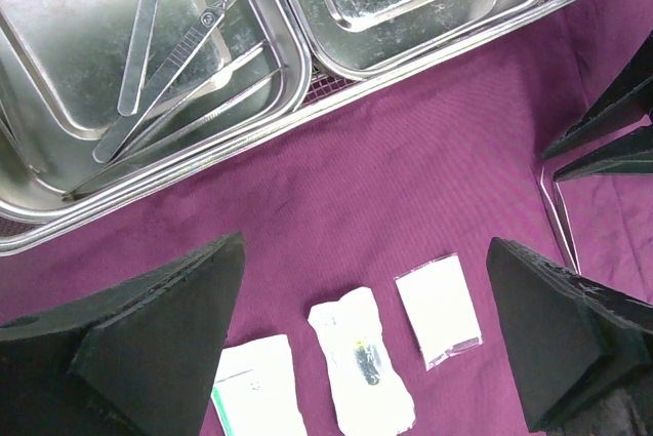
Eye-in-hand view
**Are the gripper and the cloth at (389, 187) aligned to within 4cm? Yes or no?**
no

**Is the tweezers at (204, 26) less than 40cm away from the gripper tips or not? Yes or no?**
yes

**How far to go forward till I'm level with the cloth at (389, 187)? A rough figure will do.**
I'd say 11cm.

